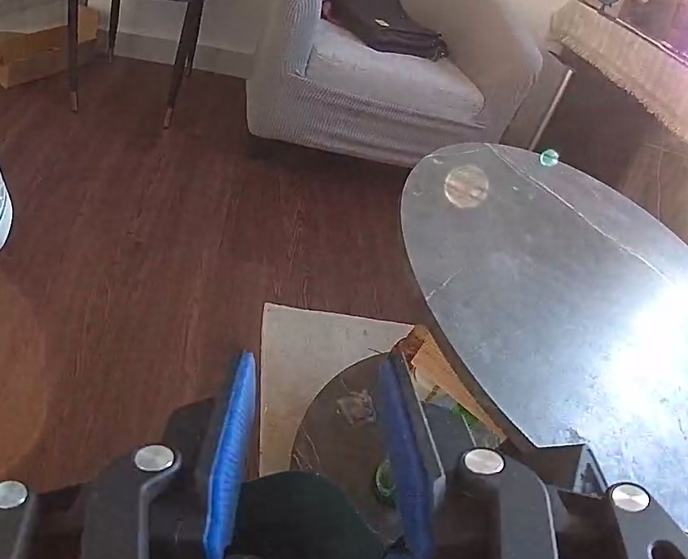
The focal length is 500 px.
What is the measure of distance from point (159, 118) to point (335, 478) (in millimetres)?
1168

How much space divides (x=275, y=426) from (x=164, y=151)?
2.694 feet

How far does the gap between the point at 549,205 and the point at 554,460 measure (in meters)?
0.366

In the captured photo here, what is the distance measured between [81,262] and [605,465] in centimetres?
93.8

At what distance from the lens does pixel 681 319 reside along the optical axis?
42.0 centimetres

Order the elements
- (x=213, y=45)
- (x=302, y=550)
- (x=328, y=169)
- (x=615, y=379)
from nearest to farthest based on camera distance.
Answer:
1. (x=615, y=379)
2. (x=302, y=550)
3. (x=328, y=169)
4. (x=213, y=45)

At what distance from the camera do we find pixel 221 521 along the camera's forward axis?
77 millimetres

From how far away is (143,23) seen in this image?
4.951 ft

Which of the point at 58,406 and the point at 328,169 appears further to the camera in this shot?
the point at 328,169

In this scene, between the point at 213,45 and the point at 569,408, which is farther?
the point at 213,45

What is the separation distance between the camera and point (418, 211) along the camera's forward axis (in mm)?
398

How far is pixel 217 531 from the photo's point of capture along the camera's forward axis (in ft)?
0.244

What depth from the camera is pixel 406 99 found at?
117.1cm

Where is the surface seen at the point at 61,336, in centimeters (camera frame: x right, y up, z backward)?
(-48.7, -10.8, -76.8)

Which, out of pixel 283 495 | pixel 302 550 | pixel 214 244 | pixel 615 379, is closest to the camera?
pixel 615 379

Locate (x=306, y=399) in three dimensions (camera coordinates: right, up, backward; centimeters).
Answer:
(-6.3, -20.7, -84.8)

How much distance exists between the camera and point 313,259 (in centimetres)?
111.5

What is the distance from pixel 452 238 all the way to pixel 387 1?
1.284m

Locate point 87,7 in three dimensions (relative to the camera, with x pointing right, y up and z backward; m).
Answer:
(-0.900, 0.948, -1.404)

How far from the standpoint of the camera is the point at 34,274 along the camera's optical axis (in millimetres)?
831

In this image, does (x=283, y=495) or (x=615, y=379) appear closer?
(x=615, y=379)

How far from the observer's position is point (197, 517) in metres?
0.073

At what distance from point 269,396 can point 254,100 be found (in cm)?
75.1
